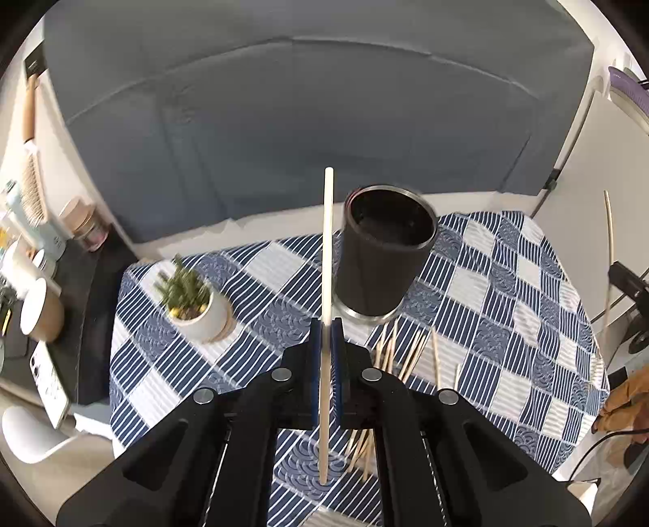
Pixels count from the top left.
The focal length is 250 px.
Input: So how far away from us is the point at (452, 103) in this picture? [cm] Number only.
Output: 32.4
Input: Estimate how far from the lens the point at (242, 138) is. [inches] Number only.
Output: 12.7
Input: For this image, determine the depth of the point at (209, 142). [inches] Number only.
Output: 12.2
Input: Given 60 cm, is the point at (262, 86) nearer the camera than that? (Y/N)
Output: Y
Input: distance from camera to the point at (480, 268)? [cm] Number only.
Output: 40.5
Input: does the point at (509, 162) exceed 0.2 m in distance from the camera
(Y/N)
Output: Y
